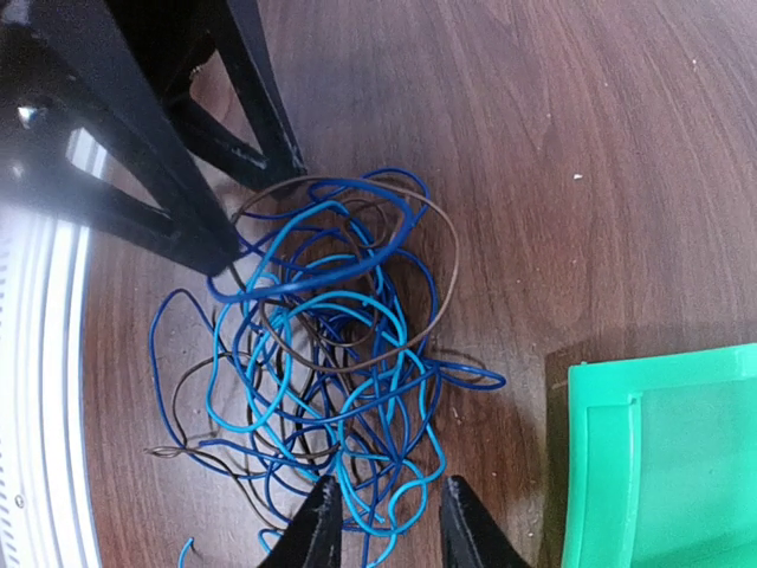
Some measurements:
**the move, not forward, that aims the claw at the green plastic end bin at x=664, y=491 (millimetres)? Answer in JSON. Positive means right and up.**
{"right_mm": 131, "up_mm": -60}

**how much further does the gripper need to advance to be level with the green plastic end bin
Answer in millimetres. Answer in JSON.**
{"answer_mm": 26}

